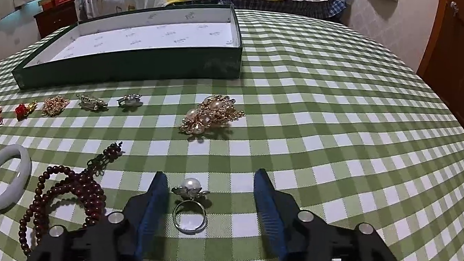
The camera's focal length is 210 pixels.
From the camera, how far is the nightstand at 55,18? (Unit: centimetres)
about 151.0 cm
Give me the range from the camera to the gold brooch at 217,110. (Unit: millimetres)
about 167 mm
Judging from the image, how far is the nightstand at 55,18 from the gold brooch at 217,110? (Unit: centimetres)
about 231.2 cm
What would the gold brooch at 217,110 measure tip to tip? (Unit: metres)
about 0.048 m
